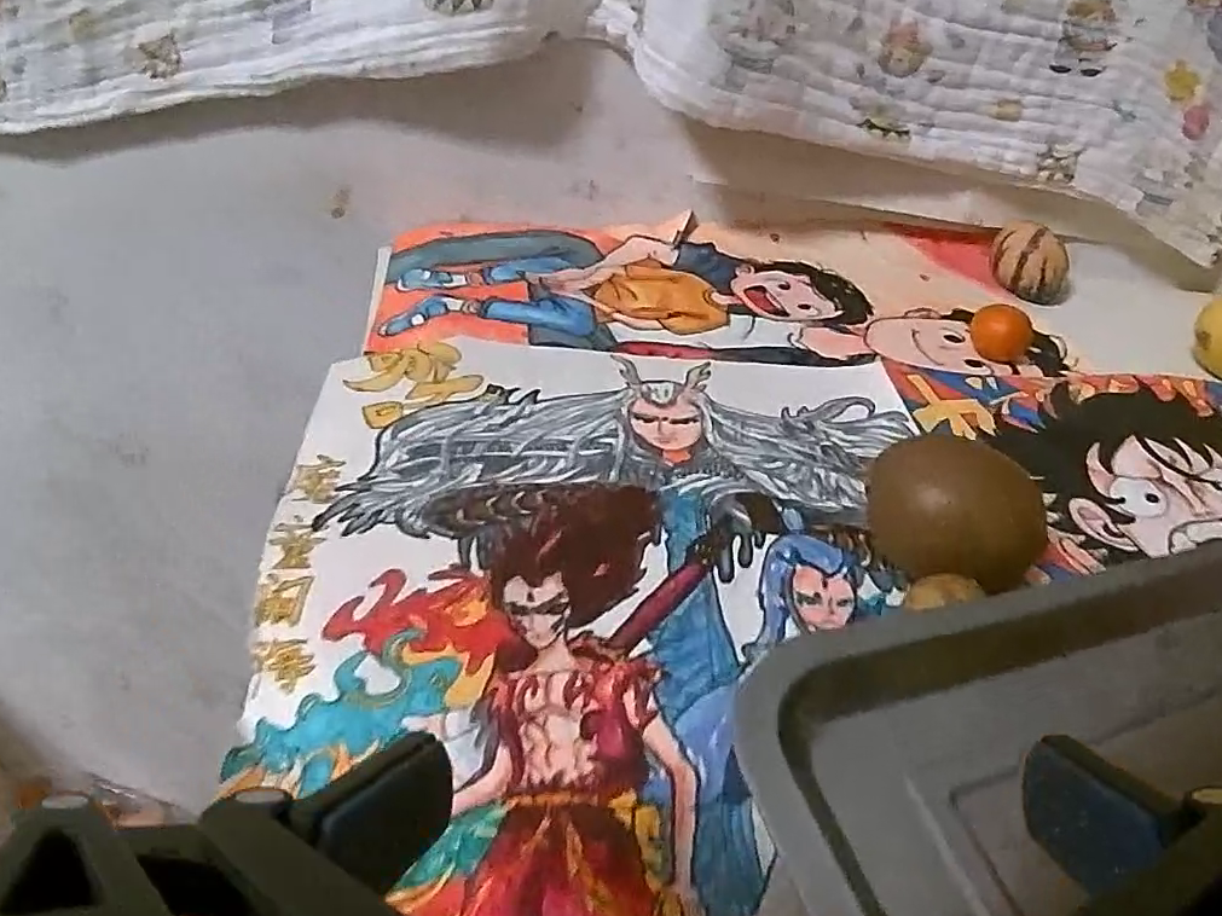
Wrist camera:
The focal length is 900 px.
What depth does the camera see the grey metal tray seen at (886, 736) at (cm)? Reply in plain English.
The grey metal tray seen at (886, 736) appears at a camera distance of 24.2 cm.
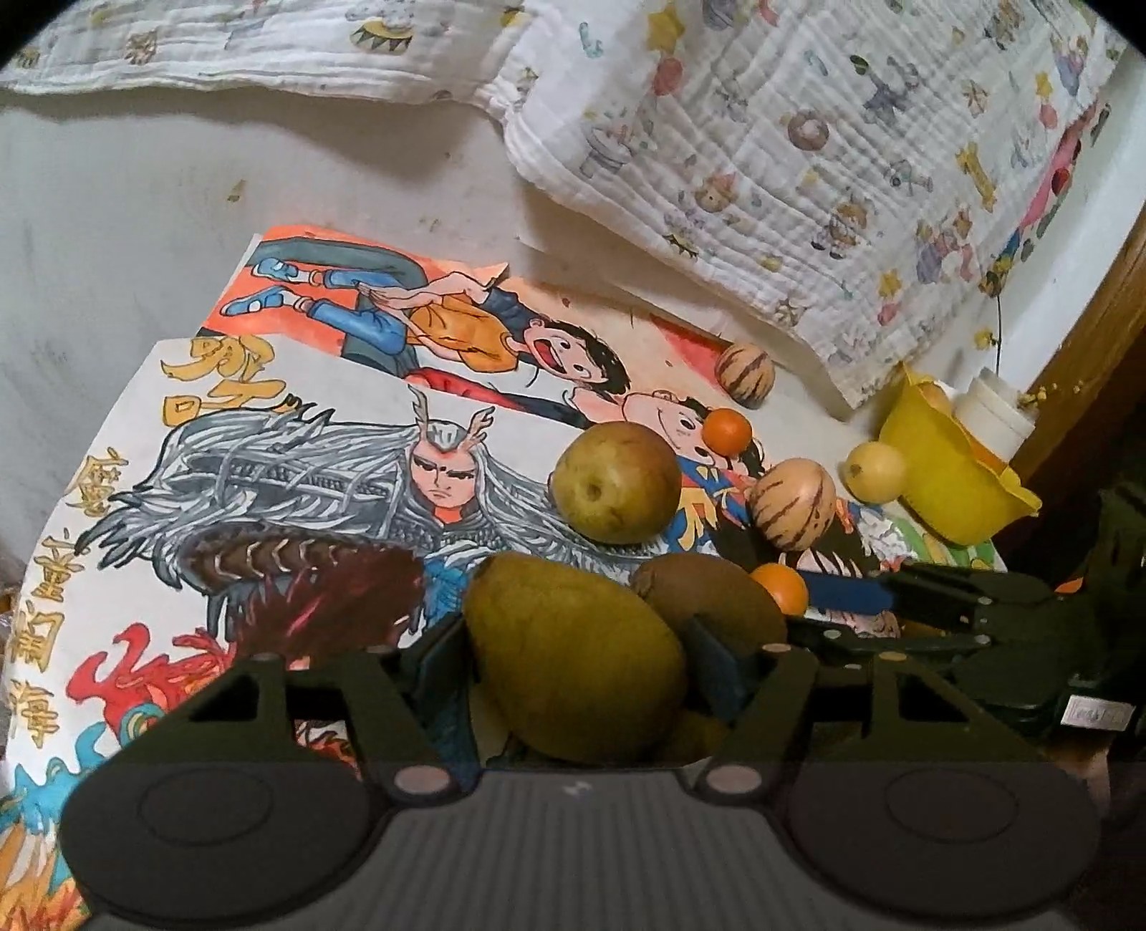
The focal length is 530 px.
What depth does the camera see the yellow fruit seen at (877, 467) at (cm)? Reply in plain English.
The yellow fruit seen at (877, 467) appears at a camera distance of 39.1 cm.
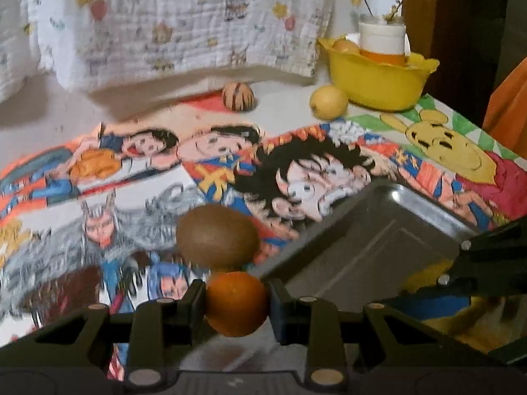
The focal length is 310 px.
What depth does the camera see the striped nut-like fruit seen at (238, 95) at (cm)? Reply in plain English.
The striped nut-like fruit seen at (238, 95) appears at a camera distance of 45.8 cm.
